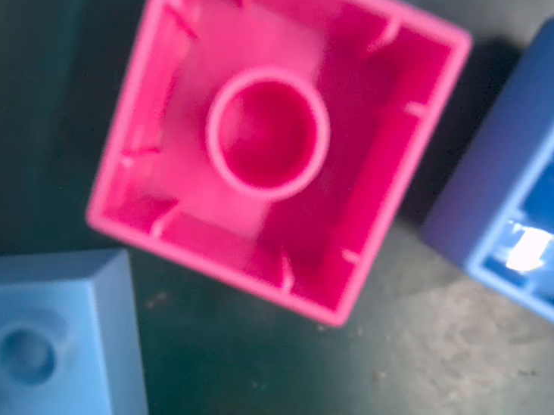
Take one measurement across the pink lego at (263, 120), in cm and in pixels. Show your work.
Actual size: about 3.3 cm
Edge pixels: (131, 60), (406, 185)
Size in the image = sqrt((406 - 131)^2 + (185 - 60)^2) = 302 px
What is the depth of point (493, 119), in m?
0.071
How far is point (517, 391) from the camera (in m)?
0.086
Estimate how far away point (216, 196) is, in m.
0.078
